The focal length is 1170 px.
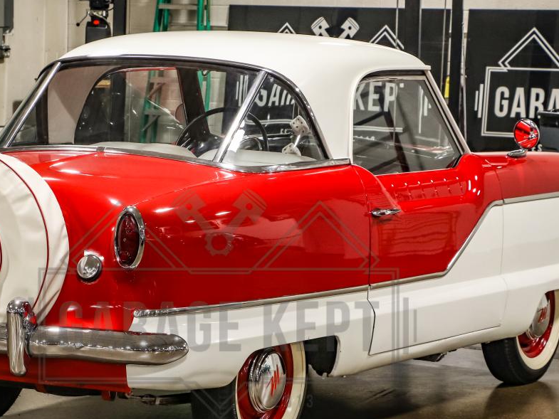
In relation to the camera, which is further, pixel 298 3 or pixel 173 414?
pixel 298 3

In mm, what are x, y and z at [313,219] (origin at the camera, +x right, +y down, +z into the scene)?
(121, 35, 4168)

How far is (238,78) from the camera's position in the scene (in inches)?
176

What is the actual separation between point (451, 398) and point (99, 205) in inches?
92.6

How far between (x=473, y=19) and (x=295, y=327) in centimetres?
905

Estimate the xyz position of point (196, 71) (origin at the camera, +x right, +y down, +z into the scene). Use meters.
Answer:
(-0.33, -0.55, 4.67)

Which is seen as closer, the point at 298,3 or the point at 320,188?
the point at 320,188

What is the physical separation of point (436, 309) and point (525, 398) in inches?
38.5

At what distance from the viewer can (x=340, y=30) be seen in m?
12.9

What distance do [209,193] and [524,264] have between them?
79.2 inches

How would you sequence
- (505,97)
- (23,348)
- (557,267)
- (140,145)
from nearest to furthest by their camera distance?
1. (23,348)
2. (140,145)
3. (557,267)
4. (505,97)

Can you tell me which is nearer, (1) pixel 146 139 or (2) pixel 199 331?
(2) pixel 199 331

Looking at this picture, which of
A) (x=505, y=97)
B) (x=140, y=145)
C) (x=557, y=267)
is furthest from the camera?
(x=505, y=97)

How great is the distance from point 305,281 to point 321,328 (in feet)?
0.65

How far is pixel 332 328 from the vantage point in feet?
14.1

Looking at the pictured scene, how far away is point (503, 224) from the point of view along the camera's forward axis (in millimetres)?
5154

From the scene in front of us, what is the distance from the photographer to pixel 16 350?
3.69 metres

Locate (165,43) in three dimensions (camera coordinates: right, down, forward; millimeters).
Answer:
(-459, -671, 4732)

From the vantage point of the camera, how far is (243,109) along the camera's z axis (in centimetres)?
433

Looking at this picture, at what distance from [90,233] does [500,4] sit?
31.4 feet

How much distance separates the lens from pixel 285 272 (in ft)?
13.4

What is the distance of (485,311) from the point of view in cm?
505

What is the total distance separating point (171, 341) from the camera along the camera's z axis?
369 centimetres
